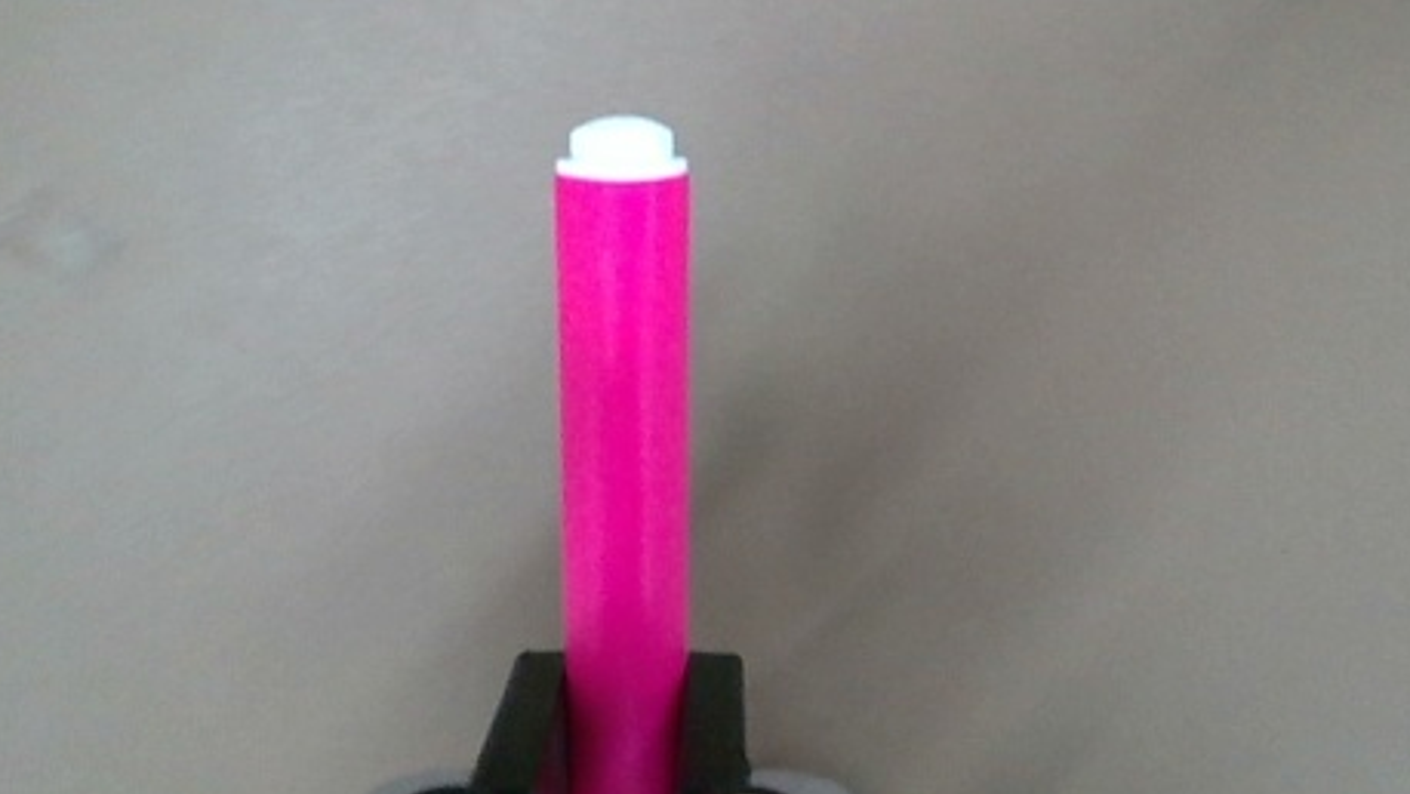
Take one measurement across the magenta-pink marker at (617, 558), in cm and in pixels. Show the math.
Physical size ≈ 1.4 cm
Endpoints: (564, 558), (688, 558)
Apparent size = 688 − 564 = 124 px
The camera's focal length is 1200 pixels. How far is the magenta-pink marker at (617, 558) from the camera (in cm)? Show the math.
Depth = focal length × physical size / apparent size = 1200 × 1.4 / 124 = 13.5 cm
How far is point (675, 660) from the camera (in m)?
0.144
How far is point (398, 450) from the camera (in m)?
0.339
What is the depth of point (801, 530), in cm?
35.4
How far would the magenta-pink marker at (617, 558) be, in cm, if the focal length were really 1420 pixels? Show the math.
Depth = focal length × physical size / apparent size = 1420 × 1.4 / 124 = 16.0 cm
